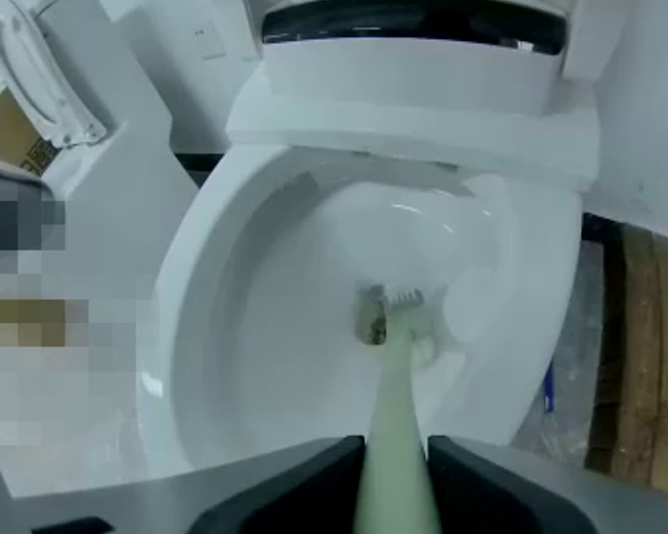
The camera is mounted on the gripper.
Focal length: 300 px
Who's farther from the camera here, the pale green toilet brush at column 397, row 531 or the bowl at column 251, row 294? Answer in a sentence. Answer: Between the bowl at column 251, row 294 and the pale green toilet brush at column 397, row 531, the one that lies farther from the camera is the bowl.
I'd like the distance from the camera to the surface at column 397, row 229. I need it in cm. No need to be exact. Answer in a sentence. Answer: The surface at column 397, row 229 appears at a camera distance of 43 cm.
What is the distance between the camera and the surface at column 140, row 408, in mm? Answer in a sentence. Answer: The surface at column 140, row 408 has a depth from the camera of 237 mm.
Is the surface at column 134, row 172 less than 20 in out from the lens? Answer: No
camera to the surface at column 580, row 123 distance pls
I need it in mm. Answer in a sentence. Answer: The surface at column 580, row 123 appears at a camera distance of 205 mm.
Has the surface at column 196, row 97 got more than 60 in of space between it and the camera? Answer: No
